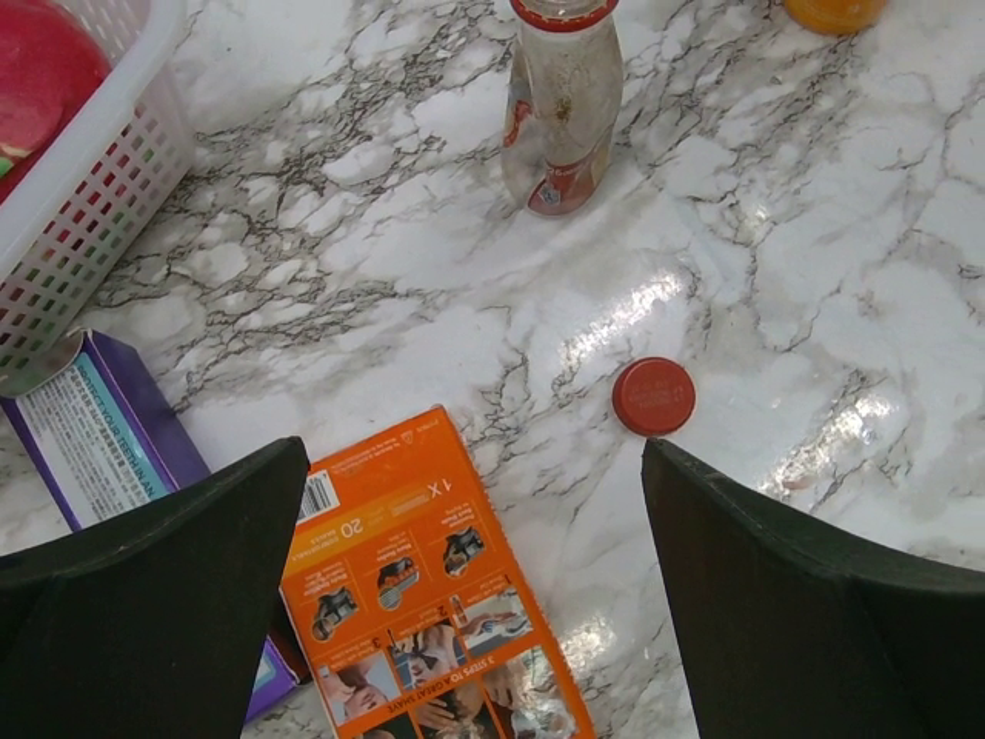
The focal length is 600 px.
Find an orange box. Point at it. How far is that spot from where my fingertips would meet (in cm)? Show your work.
Where the fingertips would meet: pixel (470, 452), depth: about 14.9 cm
Orange box: pixel (425, 638), depth: about 26.4 cm
Forward = object depth - fingertip depth = 26.4 - 14.9 = 11.5 cm
Right of the fingertips: about -2.5 cm
Down from the fingertips: about 9.6 cm
Distance = sqrt(forward^2 + right^2 + down^2) = sqrt(11.5^2 + (-2.5)^2 + 9.6^2) = 15.2 cm
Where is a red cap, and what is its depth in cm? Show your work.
Location: (654, 396)
Edges: (613, 397), (694, 397)
Size in pixels = 694 - 613 = 81 px
Real size: about 4.0 cm
Depth = focal length * real size / size in pixels = 600 * 4.0 / 81 = 29.6 cm
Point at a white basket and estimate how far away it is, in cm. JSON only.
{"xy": [97, 185], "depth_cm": 25.8}
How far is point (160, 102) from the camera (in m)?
0.27
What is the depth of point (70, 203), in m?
0.25
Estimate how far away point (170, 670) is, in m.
0.09
